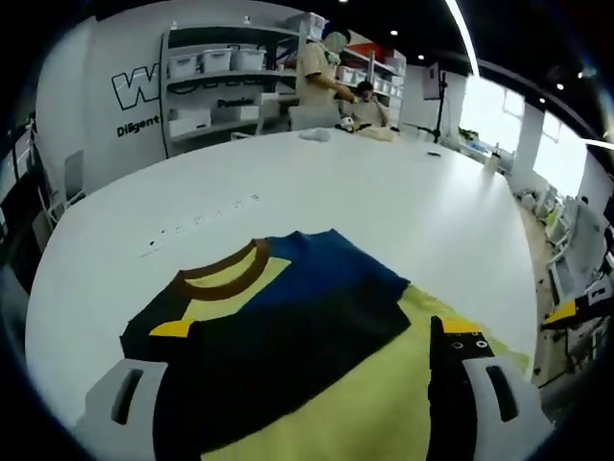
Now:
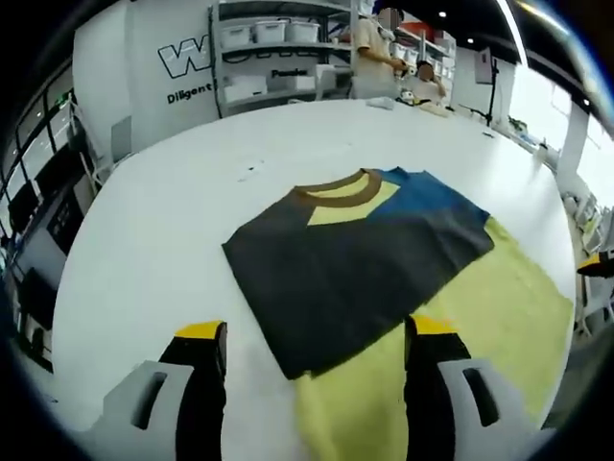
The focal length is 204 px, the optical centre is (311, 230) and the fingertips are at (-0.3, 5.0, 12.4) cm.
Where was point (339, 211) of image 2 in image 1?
[211, 305]
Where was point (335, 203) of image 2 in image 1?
[210, 294]
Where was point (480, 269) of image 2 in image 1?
[379, 361]
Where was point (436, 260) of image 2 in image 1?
[309, 367]
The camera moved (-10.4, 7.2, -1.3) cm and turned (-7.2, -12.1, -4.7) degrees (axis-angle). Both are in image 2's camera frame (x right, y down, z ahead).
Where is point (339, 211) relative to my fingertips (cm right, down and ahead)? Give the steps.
Match in image 1: (211, 305)
Lens distortion: too large to triangulate
Estimated depth ≈ 23.8 cm
Right of the camera = (x − centre x) × depth / focal length = (339 − 311) × 23.8 / 204 = 3.3 cm
Down from the camera = (y − centre y) × depth / focal length = (211 − 230) × 23.8 / 204 = -2.2 cm
From the fingertips = (right, down, depth) − fingertips = (3.3, -2.2, 23.8) − (-0.3, 5.0, 12.4) = (3.6, -7.2, 11.4) cm
If I closed now, would that point be between the fingertips? no
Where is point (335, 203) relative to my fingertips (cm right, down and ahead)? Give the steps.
Match in image 1: (210, 294)
Lens distortion: too large to triangulate
Estimated depth ≈ 25.0 cm
Right of the camera = (x − centre x) × depth / focal length = (335 − 311) × 25.0 / 204 = 2.9 cm
Down from the camera = (y − centre y) × depth / focal length = (203 − 230) × 25.0 / 204 = -3.3 cm
From the fingertips = (right, down, depth) − fingertips = (2.9, -3.3, 25.0) − (-0.3, 5.0, 12.4) = (3.2, -8.3, 12.6) cm
If I closed now, would that point be between the fingertips? no
